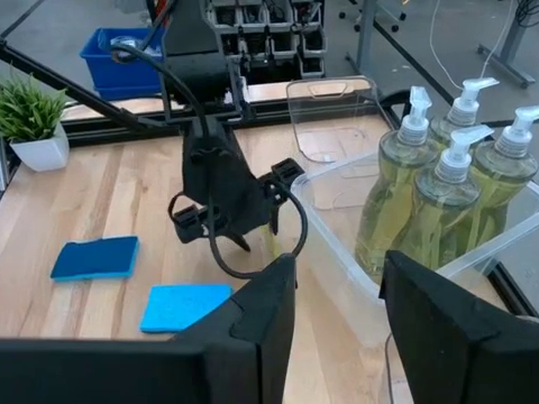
Q1. Roughly how long would you say the blue sponge at column 101, row 258 is?
A1. 110 mm

Q2. Please report the distance between the lens and the blue sponge at column 101, row 258.
A2. 506 mm

